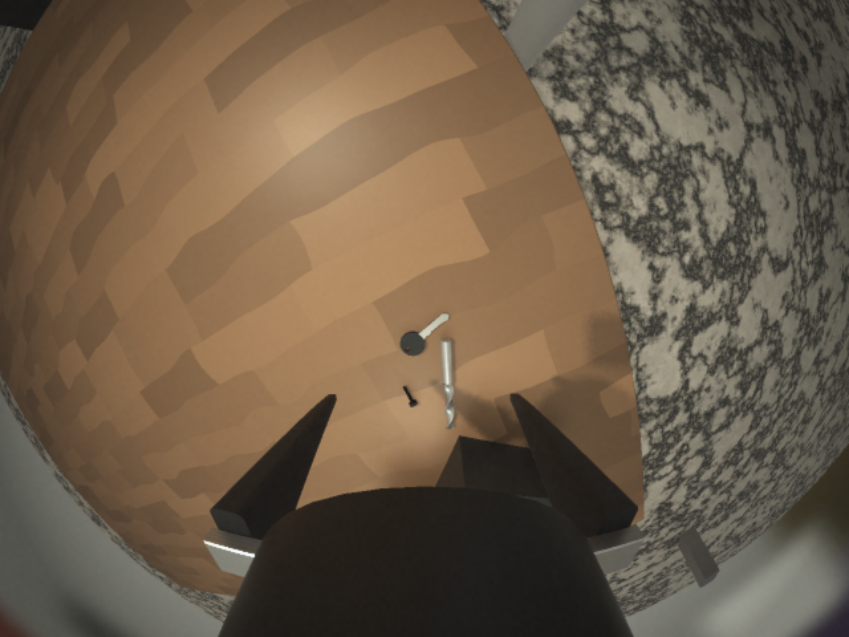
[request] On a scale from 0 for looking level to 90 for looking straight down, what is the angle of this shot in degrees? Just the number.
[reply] 70
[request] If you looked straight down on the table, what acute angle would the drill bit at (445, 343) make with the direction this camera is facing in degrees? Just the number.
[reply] 6
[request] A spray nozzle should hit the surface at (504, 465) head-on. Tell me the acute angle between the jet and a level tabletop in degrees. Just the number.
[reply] 0
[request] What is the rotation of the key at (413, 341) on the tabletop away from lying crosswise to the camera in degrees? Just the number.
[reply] 52
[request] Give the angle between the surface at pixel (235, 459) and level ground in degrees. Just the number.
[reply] 0
